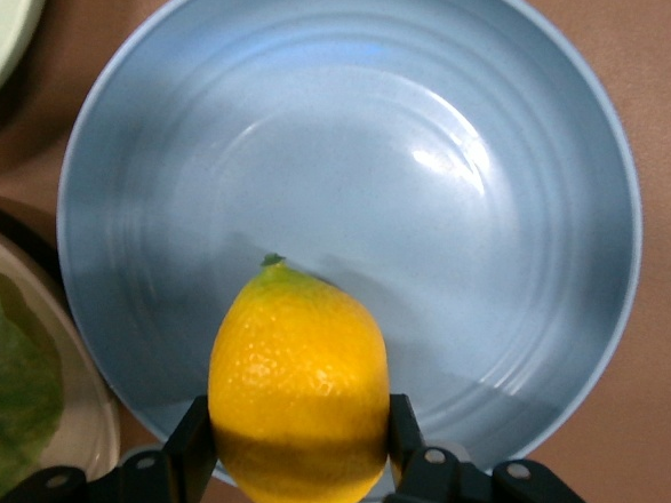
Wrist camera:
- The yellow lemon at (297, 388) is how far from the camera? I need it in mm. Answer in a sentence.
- From the lens, the yellow lemon at (297, 388) is about 126 mm away.
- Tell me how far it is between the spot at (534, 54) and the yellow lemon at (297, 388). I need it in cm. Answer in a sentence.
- The segment joining the spot at (534, 54) and the yellow lemon at (297, 388) has a length of 12 cm.
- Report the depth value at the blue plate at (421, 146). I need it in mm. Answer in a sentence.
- The z-distance from the camera to the blue plate at (421, 146) is 156 mm.
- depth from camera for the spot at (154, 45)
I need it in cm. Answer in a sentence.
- The spot at (154, 45) has a depth from the camera of 14 cm.
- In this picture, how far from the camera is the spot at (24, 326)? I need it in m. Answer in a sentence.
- The estimated depth of the spot at (24, 326) from the camera is 0.18 m.
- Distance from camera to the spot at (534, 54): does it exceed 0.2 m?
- no
